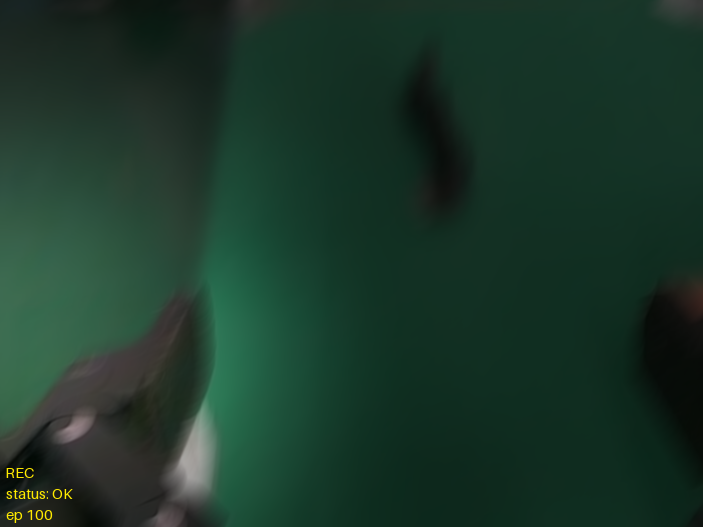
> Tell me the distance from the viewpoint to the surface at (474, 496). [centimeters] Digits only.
46
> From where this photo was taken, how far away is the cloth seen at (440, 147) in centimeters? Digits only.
67
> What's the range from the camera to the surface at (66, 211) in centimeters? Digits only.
65
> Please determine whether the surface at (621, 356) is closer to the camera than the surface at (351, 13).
Yep.
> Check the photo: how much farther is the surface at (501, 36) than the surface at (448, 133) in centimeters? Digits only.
13
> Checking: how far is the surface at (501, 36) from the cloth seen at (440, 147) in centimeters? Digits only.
23
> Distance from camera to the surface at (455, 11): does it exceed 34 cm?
Yep.
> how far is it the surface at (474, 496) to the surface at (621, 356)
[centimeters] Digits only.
17
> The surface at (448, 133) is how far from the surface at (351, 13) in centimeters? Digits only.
26
